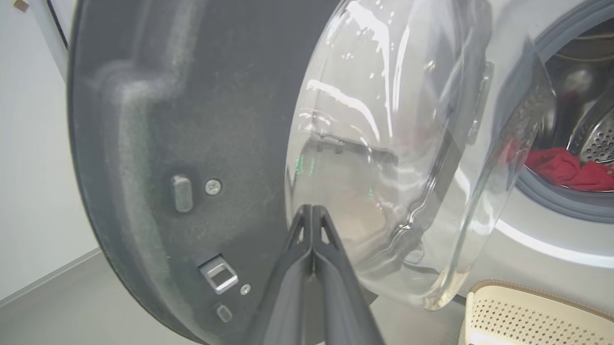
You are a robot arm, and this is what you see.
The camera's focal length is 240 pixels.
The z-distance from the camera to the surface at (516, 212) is 41.2 cm.
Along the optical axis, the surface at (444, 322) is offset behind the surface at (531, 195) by 10.0 cm.
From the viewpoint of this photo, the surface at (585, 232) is 36.6 cm away.
